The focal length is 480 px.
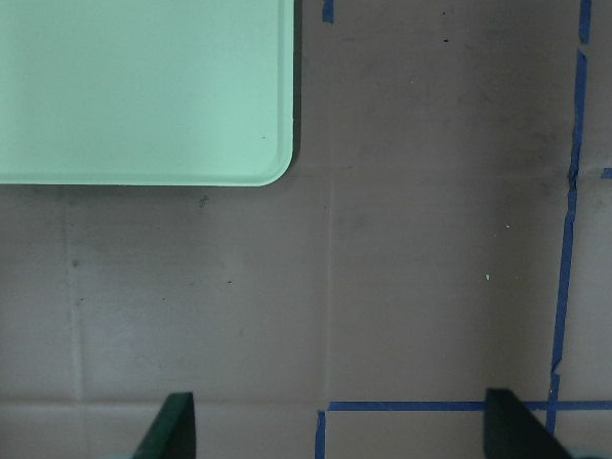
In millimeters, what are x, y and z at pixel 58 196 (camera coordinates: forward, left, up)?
(444, 232, 31)

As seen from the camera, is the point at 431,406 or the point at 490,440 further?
the point at 431,406

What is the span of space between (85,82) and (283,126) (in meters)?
0.183

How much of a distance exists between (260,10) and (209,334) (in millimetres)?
307

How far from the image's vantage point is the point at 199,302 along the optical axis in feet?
1.518

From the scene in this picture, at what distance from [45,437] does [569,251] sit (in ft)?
1.818

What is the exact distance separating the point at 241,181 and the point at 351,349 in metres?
0.197

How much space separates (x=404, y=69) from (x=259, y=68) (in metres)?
0.132

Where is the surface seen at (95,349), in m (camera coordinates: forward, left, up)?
(0.466, 0.207, -0.119)

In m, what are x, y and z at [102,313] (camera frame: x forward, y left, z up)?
(0.461, 0.199, -0.082)

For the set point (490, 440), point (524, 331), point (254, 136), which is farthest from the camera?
point (524, 331)

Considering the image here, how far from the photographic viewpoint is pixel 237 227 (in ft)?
1.489

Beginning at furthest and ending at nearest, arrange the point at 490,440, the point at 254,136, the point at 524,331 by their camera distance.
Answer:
1. the point at 524,331
2. the point at 254,136
3. the point at 490,440

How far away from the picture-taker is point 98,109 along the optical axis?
1.422ft

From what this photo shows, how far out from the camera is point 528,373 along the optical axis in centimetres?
48.1

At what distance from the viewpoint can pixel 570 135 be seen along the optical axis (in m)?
0.449

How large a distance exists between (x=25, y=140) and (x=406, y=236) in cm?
36.7

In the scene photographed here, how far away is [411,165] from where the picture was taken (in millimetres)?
450

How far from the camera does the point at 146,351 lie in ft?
1.534

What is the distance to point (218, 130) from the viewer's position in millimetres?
440

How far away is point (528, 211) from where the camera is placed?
18.06 inches

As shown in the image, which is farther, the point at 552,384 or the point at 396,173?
the point at 552,384

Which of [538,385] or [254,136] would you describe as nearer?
[254,136]
